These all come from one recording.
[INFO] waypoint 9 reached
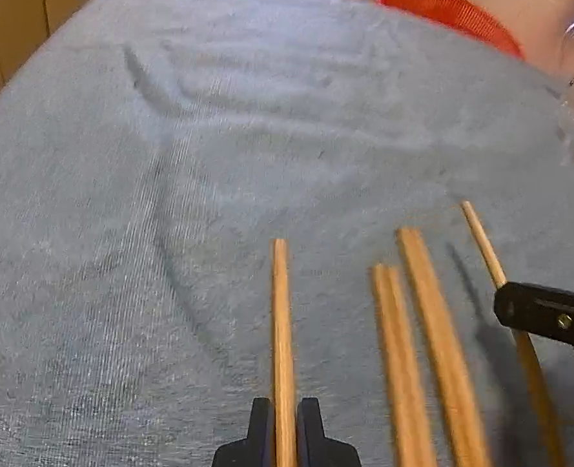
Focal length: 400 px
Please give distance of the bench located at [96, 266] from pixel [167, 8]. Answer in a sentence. The segment joining the bench located at [96, 266] and pixel [167, 8] has a length of 30.3 cm.
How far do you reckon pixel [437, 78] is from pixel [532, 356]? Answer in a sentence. The vector from pixel [437, 78] to pixel [532, 356] has a length of 27.4 cm.
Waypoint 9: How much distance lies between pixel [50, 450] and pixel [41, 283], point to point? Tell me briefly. The straight-line distance between pixel [50, 450] and pixel [41, 283] is 6.8 cm.
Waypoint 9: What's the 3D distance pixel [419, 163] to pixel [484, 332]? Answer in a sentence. The vector from pixel [419, 163] to pixel [484, 332] has a length of 11.3 cm.
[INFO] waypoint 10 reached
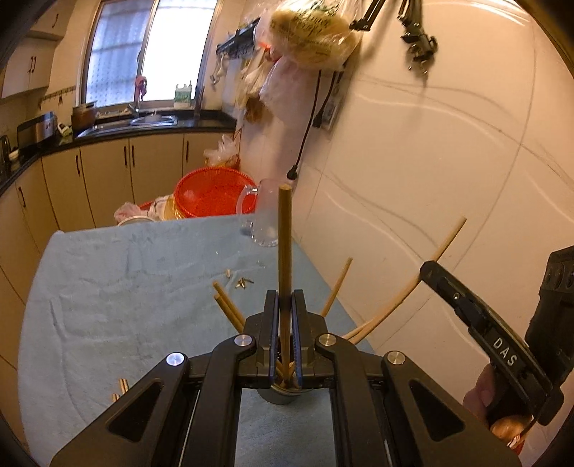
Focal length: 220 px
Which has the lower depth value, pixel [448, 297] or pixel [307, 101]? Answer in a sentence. Between pixel [448, 297] and pixel [307, 101], the lens is nearest to pixel [448, 297].
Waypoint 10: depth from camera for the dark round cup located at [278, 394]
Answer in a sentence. Relative to the camera, the dark round cup located at [278, 394] sits at a depth of 22.5 cm.
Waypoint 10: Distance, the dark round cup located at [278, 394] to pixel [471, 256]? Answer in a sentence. The actual distance between the dark round cup located at [278, 394] and pixel [471, 256] is close to 37.9 cm.
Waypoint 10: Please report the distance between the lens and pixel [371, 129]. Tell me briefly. Pixel [371, 129] appears at a camera distance of 44.3 cm.
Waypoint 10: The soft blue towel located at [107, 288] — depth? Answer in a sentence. Measured from the camera, the soft blue towel located at [107, 288] is 32.3 cm away.
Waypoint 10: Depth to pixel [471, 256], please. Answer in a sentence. Seen from the camera, pixel [471, 256] lies at a depth of 28.5 cm.
